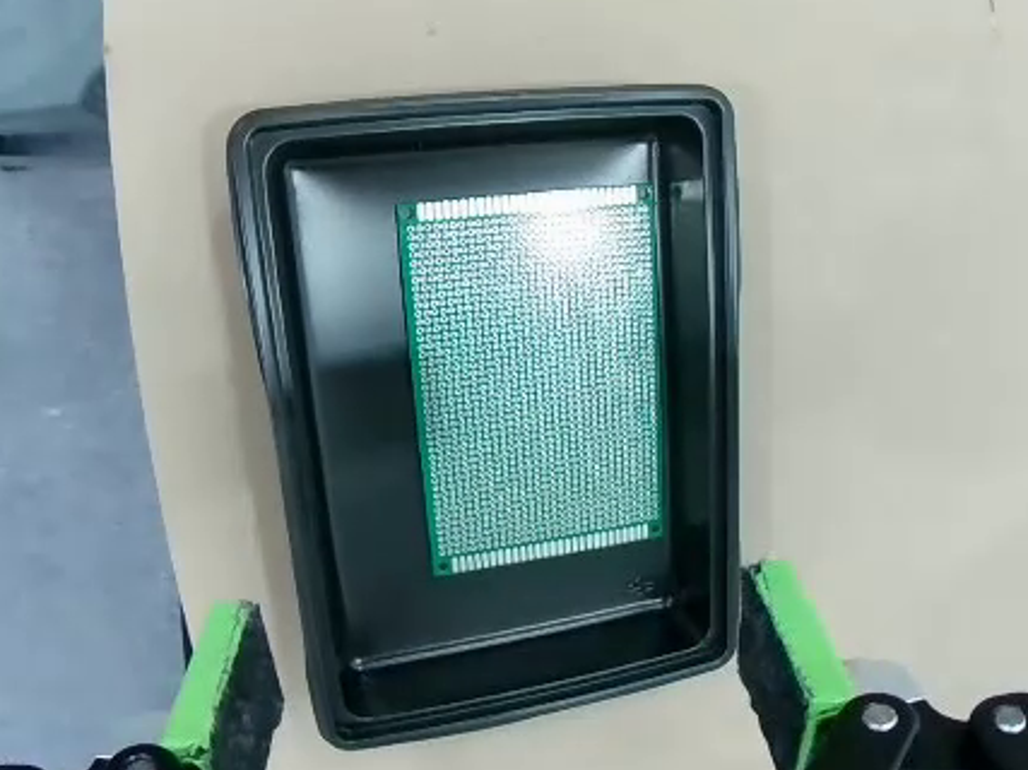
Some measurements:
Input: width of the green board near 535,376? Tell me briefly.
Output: 7.9 centimeters or so.
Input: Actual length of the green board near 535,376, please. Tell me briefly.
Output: Estimated 11.8 centimeters.
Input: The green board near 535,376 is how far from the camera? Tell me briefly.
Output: 27.0 centimeters, roughly.
